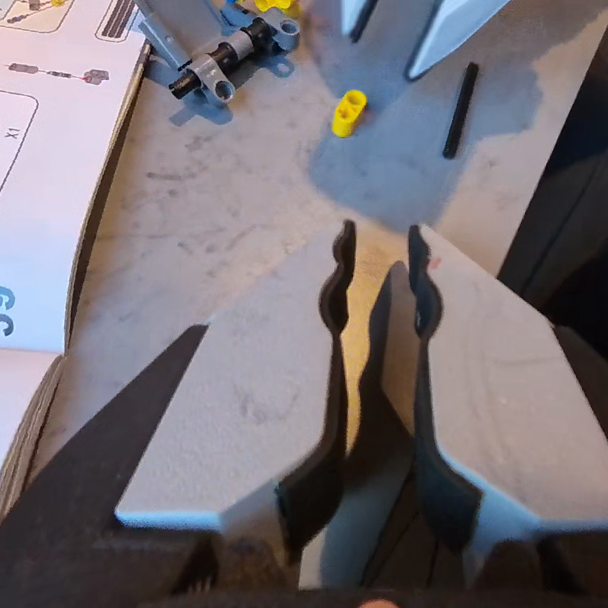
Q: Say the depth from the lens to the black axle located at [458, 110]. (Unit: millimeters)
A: It's about 182 millimeters away.
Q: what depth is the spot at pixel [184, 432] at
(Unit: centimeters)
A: Around 7.9 centimeters.
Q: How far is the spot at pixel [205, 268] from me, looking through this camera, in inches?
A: I'd estimate 6.2 inches.
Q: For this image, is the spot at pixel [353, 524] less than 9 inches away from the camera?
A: yep
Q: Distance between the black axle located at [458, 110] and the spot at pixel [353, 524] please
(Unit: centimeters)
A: I get 14.4 centimeters.
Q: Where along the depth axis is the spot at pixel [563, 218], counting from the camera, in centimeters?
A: The camera is 29.7 centimeters from the spot at pixel [563, 218].
